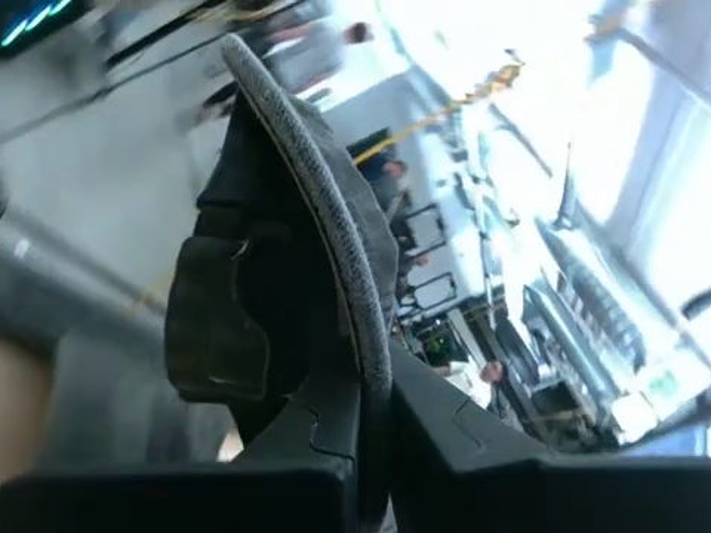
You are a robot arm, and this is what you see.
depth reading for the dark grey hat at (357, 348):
8 cm.
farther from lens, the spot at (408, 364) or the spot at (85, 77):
The spot at (85, 77).
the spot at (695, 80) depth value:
298 cm.
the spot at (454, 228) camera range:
492 cm.
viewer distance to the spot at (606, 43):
348 cm.
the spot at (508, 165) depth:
475 cm.
